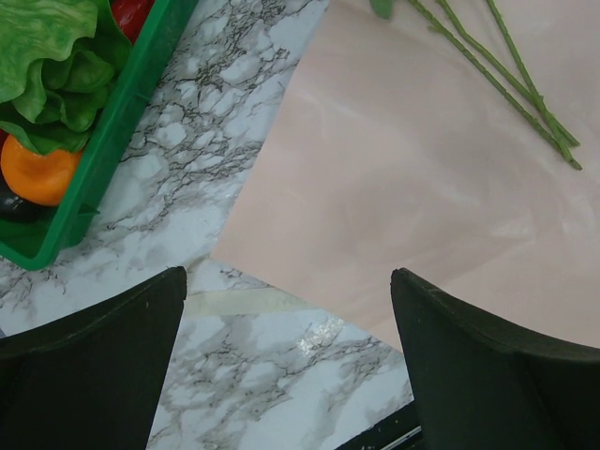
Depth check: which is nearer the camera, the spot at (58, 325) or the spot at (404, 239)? spot at (58, 325)
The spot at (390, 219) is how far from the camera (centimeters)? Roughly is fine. 35
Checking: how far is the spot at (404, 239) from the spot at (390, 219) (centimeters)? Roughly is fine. 2
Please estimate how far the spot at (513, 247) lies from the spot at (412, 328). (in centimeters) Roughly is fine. 27
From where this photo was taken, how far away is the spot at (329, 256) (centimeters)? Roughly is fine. 36
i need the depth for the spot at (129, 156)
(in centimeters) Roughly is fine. 37
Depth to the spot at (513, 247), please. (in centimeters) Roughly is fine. 34
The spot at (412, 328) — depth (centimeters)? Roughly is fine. 12
